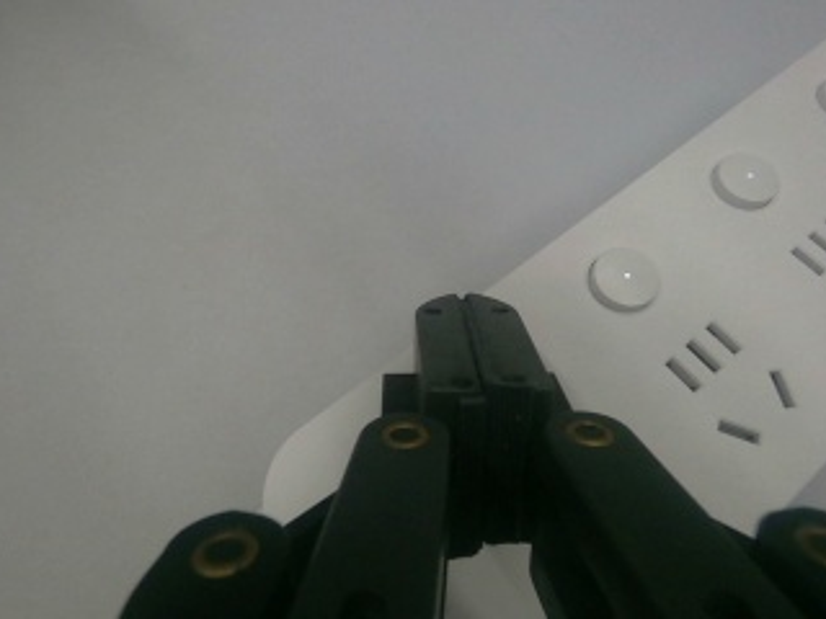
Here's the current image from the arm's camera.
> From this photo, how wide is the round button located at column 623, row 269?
I'd put it at 1.3cm.
